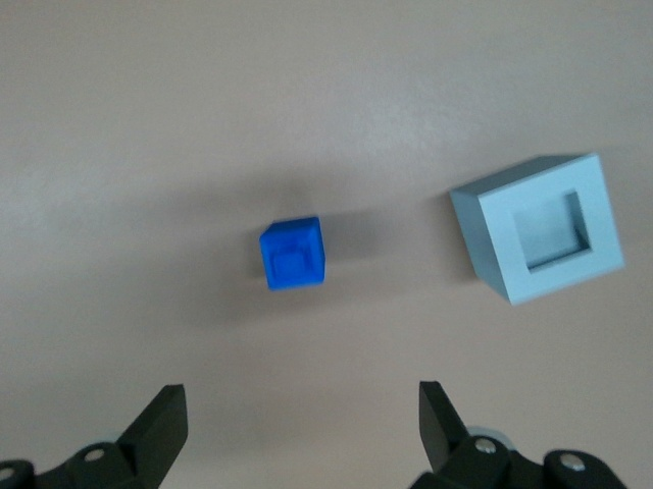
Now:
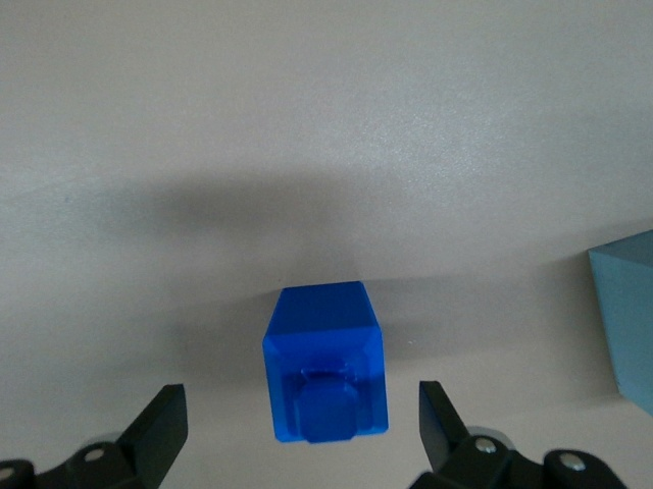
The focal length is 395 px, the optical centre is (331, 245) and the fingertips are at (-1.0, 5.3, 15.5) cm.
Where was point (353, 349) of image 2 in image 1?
[302, 237]
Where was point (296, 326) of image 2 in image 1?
[275, 230]
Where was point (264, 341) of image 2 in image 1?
[260, 240]
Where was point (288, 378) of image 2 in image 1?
[271, 254]
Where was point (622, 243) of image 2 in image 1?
[467, 184]
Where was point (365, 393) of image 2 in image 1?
[306, 256]
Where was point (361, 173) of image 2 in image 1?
[312, 154]
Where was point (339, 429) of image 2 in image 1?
[296, 274]
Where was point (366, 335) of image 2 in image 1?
[309, 229]
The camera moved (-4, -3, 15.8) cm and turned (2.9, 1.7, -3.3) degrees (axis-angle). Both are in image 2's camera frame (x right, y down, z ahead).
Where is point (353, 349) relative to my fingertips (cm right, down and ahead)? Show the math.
Match in image 1: (302, 237)
Lens distortion: small
Corrected for the turn = (302, 237) rotated by (-2.9, -1.7, 3.3) degrees = (290, 255)
Parallax in y = 255 - 349 = -94 px
Pixels from centre = 255 - 245 = 10 px
Depth = (focal length · move down - pixels from centre · move ahead) / parallax = (395 · (-3) - 10 · 15.8) / (-94) = (-1185 - 158) / (-94) = -1343 / (-94) = 14.3 cm
Right of the camera = (x - centre x) · depth / focal length = (353 - 331) · 14.3 / 395 = 0.8 cm
Down from the camera = (y - centre y) · depth / focal length = (349 - 245) · 14.3 / 395 = 3.8 cm
Offset = (right, down, depth) - fingertips = (0.8, 3.8, 14.3) - (-1.0, 5.3, 15.5) = (1.8, -1.5, -1.2) cm
Would the fingertips close on that exact spot? maybe
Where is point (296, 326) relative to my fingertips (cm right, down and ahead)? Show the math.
Match in image 1: (275, 230)
Lens distortion: small
Corrected for the turn = (275, 230) rotated by (-2.9, -1.7, 3.3) degrees = (263, 246)
Parallax in y = 246 - 326 = -80 px
Pixels from centre = 246 - 245 = 1 px
Depth = (focal length · move down - pixels from centre · move ahead) / parallax = (395 · (-3) - 1 · 15.8) / (-80) = (-1185 - 15.8) / (-80) = -1200.8 / (-80) = 15.0 cm
Right of the camera = (x - centre x) · depth / focal length = (296 - 331) · 15.0 / 395 = -1.3 cm
Down from the camera = (y - centre y) · depth / focal length = (326 - 245) · 15.0 / 395 = 3.1 cm
Offset = (right, down, depth) - fingertips = (-1.3, 3.1, 15.0) - (-1.0, 5.3, 15.5) = (-0.3, -2.2, -0.5) cm
Would the fingertips close on that exact spot? no
